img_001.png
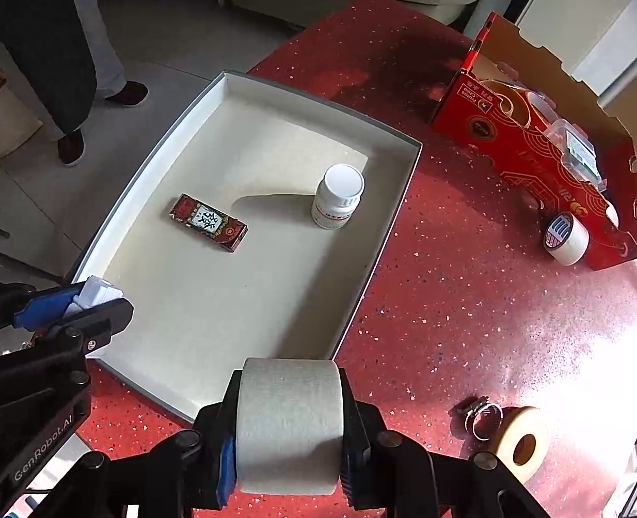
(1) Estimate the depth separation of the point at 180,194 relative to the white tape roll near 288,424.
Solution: The point at 180,194 is 0.185 metres farther back.
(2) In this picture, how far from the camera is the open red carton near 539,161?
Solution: 0.258 metres from the camera.
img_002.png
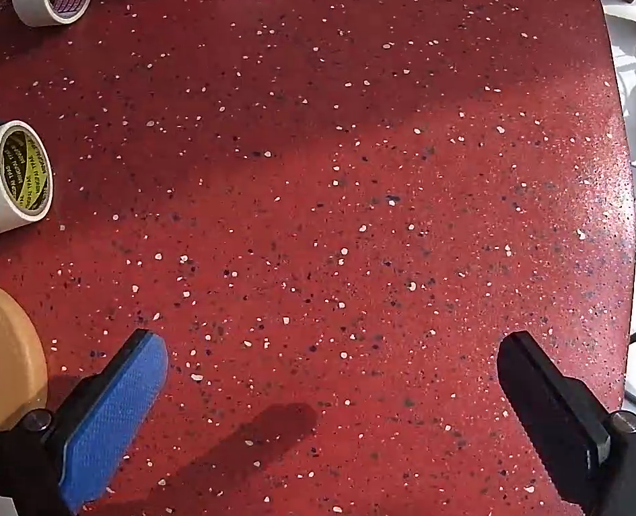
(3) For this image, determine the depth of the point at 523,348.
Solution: Its depth is about 0.094 metres.
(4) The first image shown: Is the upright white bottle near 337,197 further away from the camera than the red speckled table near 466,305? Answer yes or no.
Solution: no
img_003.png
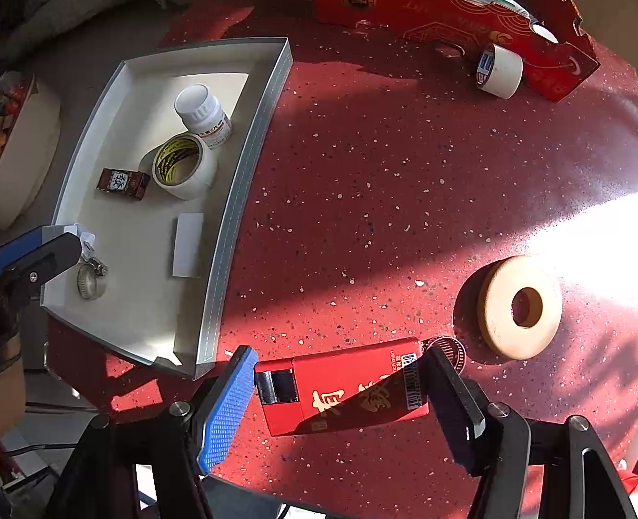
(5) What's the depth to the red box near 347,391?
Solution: Roughly 0.105 metres.
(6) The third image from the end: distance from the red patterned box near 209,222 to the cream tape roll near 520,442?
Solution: About 0.358 metres apart.
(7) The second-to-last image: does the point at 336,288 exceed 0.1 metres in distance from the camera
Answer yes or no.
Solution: yes
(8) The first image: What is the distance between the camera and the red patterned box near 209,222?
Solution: About 0.245 metres.
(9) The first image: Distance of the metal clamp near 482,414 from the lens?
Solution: Somewhere near 0.240 metres.
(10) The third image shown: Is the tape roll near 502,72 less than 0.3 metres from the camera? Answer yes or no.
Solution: yes
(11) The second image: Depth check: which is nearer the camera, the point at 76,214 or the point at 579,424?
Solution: The point at 579,424 sits closer.
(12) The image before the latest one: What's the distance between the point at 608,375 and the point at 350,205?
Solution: I get 0.148 metres.
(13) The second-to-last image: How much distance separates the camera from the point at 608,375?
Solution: 0.156 metres or so.
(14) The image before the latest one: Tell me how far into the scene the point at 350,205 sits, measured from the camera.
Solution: Depth: 0.175 metres.
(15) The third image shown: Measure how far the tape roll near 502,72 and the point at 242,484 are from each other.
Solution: I get 0.432 metres.
